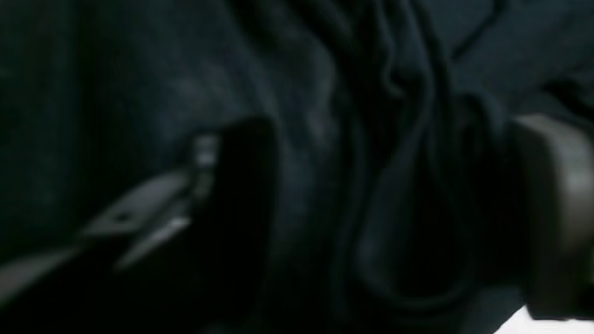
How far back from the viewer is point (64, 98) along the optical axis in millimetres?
115

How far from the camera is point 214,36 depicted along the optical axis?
0.118 meters

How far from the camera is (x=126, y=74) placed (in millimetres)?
115

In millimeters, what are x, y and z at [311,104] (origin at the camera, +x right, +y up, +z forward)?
(4, 15, 118)

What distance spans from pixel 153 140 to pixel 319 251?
0.147 feet

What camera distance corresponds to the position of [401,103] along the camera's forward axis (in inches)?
4.51

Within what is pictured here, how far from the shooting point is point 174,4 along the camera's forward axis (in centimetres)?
11.7

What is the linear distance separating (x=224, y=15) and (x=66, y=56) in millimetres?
35

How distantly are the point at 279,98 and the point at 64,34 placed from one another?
0.048 m

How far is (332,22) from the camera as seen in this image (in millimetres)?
117

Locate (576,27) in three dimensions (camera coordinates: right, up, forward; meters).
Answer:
(0.100, 0.050, 0.152)

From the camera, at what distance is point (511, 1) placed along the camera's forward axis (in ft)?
0.485

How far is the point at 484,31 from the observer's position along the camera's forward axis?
14.7 centimetres

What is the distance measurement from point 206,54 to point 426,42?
54mm

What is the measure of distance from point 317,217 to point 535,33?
0.331ft

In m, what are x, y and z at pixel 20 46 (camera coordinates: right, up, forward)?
(-0.057, 0.026, 0.114)

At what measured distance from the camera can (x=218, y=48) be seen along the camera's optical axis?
0.385ft
